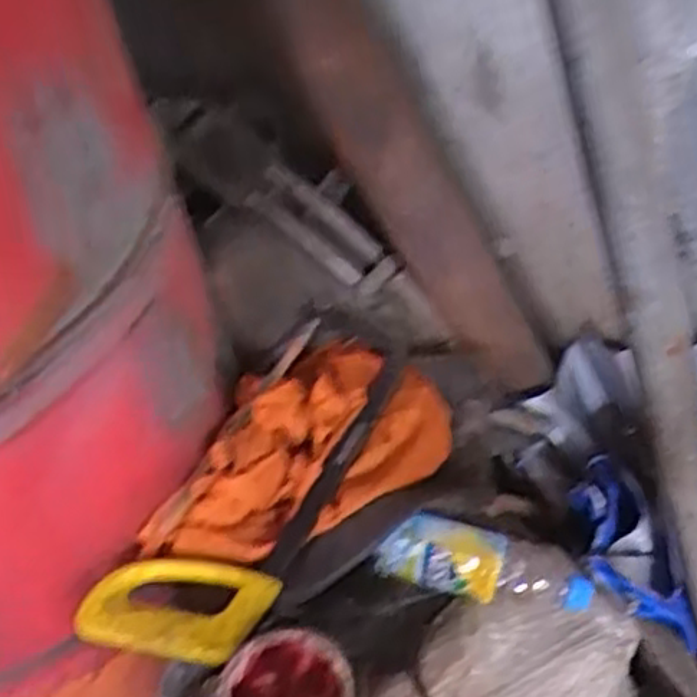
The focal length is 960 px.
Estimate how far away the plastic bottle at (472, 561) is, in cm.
89.4
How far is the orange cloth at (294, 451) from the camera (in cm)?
91.4
